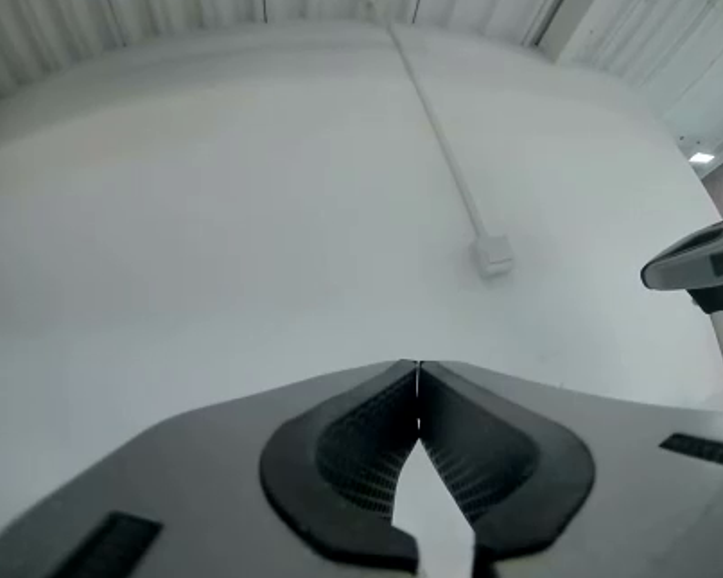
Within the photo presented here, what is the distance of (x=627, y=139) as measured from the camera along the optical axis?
826mm

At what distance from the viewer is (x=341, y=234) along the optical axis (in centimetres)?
60.8

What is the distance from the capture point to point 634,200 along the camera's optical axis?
0.706m

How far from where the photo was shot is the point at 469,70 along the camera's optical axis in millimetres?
830

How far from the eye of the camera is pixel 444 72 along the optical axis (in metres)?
0.809

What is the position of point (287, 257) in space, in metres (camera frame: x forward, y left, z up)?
(0.588, 0.159, 0.064)

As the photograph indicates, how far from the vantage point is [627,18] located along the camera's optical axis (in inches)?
25.12

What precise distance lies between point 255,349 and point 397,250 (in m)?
0.357

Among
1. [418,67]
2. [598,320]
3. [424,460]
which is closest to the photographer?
[424,460]

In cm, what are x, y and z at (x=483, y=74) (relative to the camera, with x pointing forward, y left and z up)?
(83.3, -49.3, 90.2)

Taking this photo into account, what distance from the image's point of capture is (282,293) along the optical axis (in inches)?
22.37

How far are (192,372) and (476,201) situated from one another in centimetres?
76.0

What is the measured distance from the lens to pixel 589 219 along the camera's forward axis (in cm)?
65.9

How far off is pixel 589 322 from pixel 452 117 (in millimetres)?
760

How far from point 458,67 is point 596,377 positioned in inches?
48.28

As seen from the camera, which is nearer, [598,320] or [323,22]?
[598,320]

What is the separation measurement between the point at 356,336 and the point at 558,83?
61.23 inches

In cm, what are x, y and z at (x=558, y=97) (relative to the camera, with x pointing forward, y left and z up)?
(84.6, -91.6, 87.8)

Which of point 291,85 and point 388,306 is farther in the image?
point 291,85

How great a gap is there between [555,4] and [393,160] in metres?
1.487

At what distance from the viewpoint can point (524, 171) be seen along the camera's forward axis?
691mm

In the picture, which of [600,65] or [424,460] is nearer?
[424,460]

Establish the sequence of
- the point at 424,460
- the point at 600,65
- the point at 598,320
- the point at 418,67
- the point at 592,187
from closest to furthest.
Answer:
the point at 424,460
the point at 598,320
the point at 592,187
the point at 418,67
the point at 600,65
